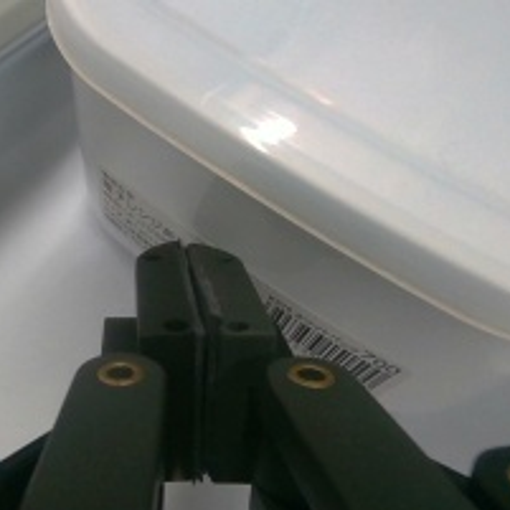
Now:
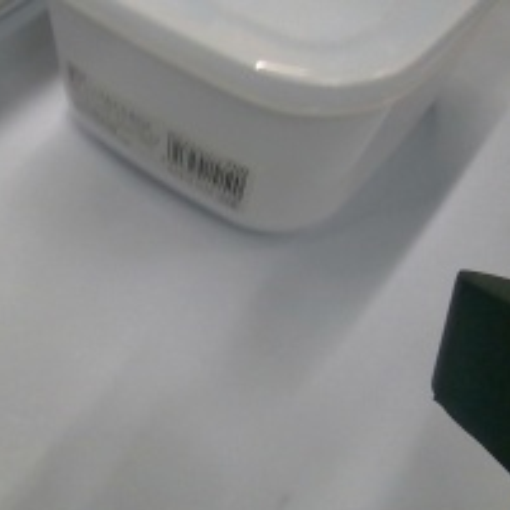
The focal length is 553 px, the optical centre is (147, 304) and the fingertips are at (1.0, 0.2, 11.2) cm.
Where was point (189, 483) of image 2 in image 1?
out of view
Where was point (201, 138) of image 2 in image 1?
[328, 320]
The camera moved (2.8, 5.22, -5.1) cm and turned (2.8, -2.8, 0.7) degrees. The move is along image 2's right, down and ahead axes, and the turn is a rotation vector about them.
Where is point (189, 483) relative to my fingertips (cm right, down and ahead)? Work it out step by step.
In image 1: out of view, so can't triangulate
Estimated depth ≈ 13.8 cm
Right of the camera = (x - centre x) × depth / focal length = (189 - 147) × 13.8 / 553 = 1.0 cm
Down from the camera = (y - centre y) × depth / focal length = (483 - 304) × 13.8 / 553 = 4.5 cm
From the fingertips = (right, down, depth) - fingertips = (1.0, 4.5, 13.8) - (1.0, 0.2, 11.2) = (0.0, 4.3, 2.6) cm
Would closing now pinch that exact spot? no
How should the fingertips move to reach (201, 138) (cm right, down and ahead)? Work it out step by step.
In image 1: (328, 320)
Lens distortion: small
With the camera's turn undone = (328, 320) rotated by (-2.8, 2.8, -0.7) degrees = (359, 345)
Disparity in y = 345 - 138 = 207 px
Pixels from centre = 345 - 304 = 41 px
Depth = (focal length × move down - pixels from centre × move ahead) / disparity = (553 × 5.22 - 41 × (-5.1)) / 207 = (2886.66 - (-209.1)) / 207 = 3095.76 / 207 = 15.0 cm
Right of the camera = (x - centre x) × depth / focal length = (201 - 147) × 15.0 / 553 = 1.5 cm
Down from the camera = (y - centre y) × depth / focal length = (138 - 304) × 15.0 / 553 = -4.5 cm
From the fingertips = (right, down, depth) - fingertips = (1.5, -4.5, 15.0) - (1.0, 0.2, 11.2) = (0.5, -4.7, 3.8) cm
Would closing now pinch that exact spot? no
